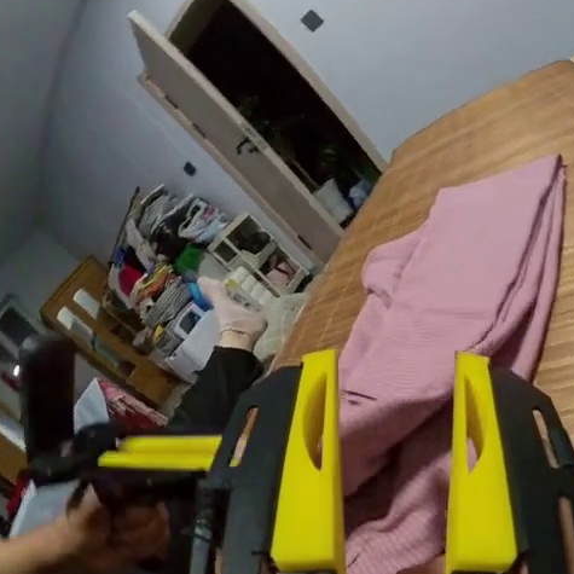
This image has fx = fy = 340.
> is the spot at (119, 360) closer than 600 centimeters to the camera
yes
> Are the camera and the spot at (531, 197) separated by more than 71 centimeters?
no
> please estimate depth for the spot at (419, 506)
roughly 19.5 centimeters
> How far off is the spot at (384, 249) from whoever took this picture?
roughly 58.2 centimeters
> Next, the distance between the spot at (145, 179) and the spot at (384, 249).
roughly 329.1 centimeters
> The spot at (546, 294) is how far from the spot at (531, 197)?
roughly 21.1 centimeters
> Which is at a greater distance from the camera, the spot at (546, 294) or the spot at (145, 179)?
the spot at (145, 179)
